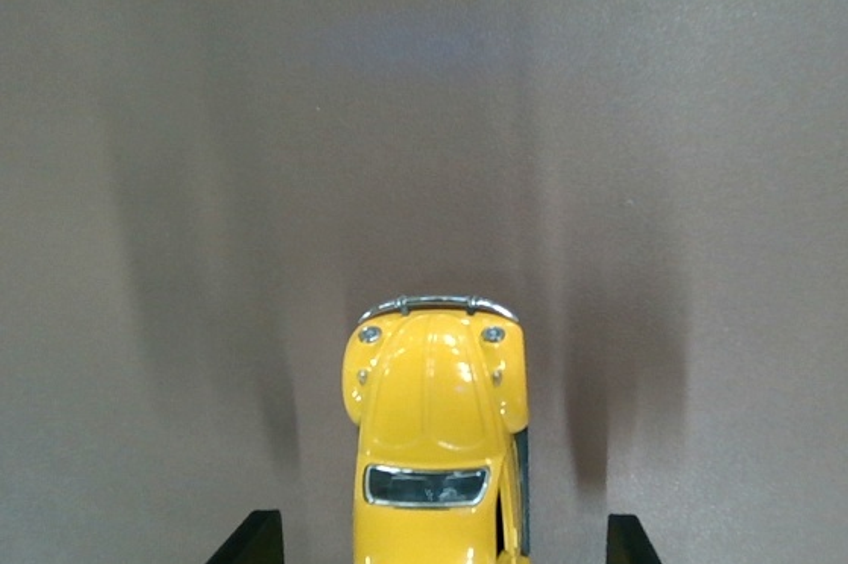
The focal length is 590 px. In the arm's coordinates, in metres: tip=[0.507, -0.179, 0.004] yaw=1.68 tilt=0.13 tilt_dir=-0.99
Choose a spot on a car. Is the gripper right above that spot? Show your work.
Car: pixel (440, 498)
Spot straight below the gripper: (450, 529)
Error right in the image: about 0.002 m
Error up in the image: about 0.021 m
Image right, in the arm's axes = (cos(yaw), sin(yaw)) = (cos(1.68), sin(1.68)) = (-0.109, 0.994)
Image up, in the arm's axes = (-sin(yaw), cos(yaw)) = (-0.994, -0.109)
Move = error right * image right + error up * image up = 0.002 * (-0.109, 0.994) + 0.021 * (-0.994, -0.109) = (-0.021, 0.000) m
Target = tip + move = (0.507, -0.179) + (-0.021, 0.000) = (0.486, -0.179) m
Distance to move = sqrt((-0.021)^2 + 0.000^2) = 0.021 m
Lined up (within 0.02 m)? 0.021 >= 0.02, so no
